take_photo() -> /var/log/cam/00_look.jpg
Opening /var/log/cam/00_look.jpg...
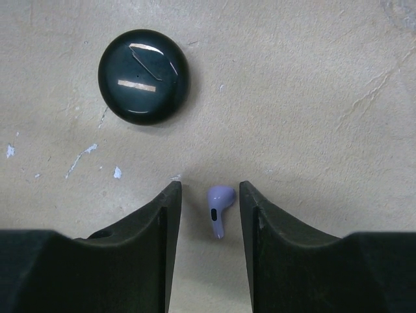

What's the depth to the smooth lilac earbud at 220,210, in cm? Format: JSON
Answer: {"value_cm": 15.0}
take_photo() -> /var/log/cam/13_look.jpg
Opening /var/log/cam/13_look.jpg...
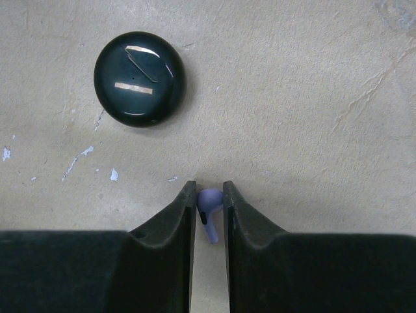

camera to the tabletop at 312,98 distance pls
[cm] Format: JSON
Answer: {"value_cm": 14.3}
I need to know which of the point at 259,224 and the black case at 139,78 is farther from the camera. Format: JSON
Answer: {"value": "black case at 139,78"}
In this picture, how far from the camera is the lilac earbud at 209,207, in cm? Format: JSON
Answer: {"value_cm": 14.4}
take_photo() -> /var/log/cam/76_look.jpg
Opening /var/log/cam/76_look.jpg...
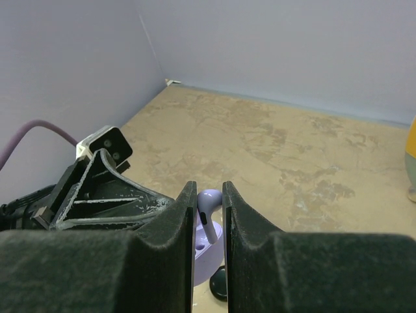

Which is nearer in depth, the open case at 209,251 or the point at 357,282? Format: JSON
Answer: {"value": "point at 357,282"}
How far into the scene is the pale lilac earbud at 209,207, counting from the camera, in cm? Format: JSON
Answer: {"value_cm": 14.3}
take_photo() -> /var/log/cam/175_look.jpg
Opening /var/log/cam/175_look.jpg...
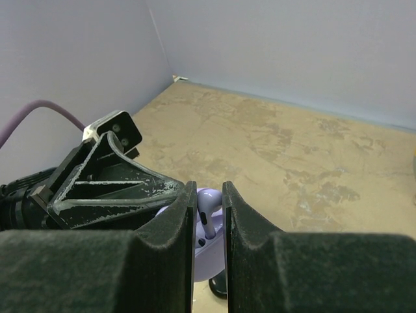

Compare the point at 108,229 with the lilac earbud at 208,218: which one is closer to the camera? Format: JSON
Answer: {"value": "lilac earbud at 208,218"}
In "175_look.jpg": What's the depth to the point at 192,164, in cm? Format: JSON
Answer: {"value_cm": 55.3}
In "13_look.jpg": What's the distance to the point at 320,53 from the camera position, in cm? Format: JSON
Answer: {"value_cm": 13.9}
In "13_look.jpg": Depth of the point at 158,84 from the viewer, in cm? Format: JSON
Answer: {"value_cm": 12.7}
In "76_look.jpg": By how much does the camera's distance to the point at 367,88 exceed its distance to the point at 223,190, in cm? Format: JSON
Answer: {"value_cm": 37.5}
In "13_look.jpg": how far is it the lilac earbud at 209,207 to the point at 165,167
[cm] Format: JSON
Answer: {"value_cm": 3.6}
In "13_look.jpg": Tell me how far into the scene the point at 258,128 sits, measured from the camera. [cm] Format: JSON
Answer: {"value_cm": 14.7}
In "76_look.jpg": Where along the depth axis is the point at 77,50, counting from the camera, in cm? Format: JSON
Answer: {"value_cm": 61.8}
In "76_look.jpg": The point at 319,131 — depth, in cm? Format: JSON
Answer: {"value_cm": 53.5}
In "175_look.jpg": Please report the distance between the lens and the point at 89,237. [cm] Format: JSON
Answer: {"value_cm": 3.5}
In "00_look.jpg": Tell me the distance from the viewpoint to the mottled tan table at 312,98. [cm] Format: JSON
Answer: {"value_cm": 14.3}
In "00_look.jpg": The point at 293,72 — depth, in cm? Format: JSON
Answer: {"value_cm": 14.1}
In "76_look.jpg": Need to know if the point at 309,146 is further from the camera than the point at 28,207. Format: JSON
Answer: {"value": true}
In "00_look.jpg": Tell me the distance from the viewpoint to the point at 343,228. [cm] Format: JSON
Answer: {"value_cm": 15.2}
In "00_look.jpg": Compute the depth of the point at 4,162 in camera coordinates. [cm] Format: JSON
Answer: {"value_cm": 16.2}
